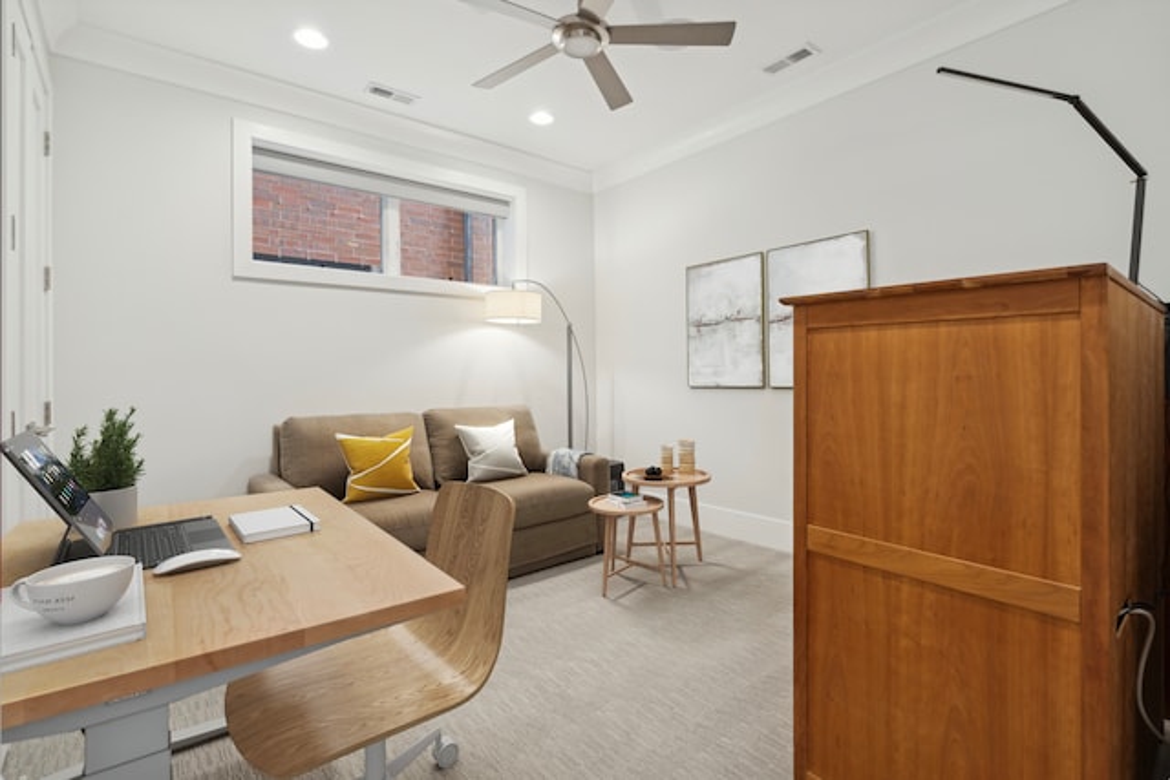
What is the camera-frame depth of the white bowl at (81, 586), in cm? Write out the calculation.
Opposite edges: (10, 592), (137, 564)
Actual size across the view ≈ 19.3 cm
Size in pixels = √((137 − 10)² + (592 − 564)²) = 130 px
Focal length ≈ 560 px
Depth = focal length × actual size ÷ size in pixels = 560 × 19.3 ÷ 130 = 83.1 cm
